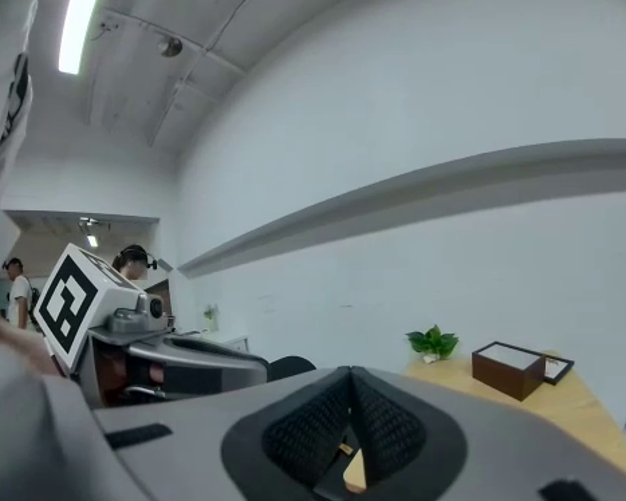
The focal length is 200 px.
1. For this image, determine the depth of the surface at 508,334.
52 centimetres
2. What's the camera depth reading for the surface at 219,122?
185 centimetres
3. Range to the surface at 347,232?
101 centimetres
